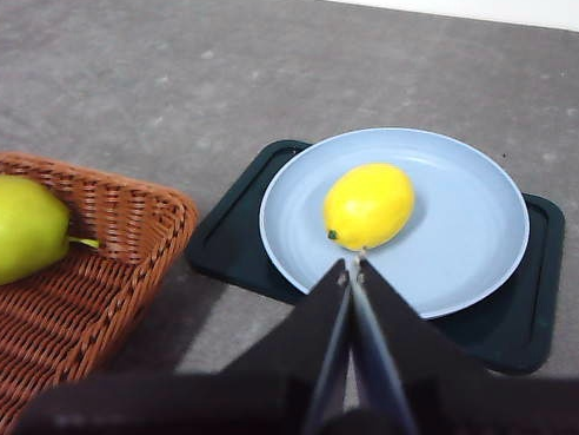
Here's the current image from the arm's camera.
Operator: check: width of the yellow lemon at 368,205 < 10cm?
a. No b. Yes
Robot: b
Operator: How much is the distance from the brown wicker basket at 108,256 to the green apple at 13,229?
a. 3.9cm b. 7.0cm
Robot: b
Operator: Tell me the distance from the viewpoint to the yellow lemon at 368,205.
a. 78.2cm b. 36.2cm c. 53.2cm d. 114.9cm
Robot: b
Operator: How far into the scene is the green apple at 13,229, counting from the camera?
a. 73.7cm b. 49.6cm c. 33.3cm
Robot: c
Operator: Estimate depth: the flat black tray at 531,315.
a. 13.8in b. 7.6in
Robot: a
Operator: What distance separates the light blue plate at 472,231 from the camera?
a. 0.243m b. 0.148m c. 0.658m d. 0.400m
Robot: d
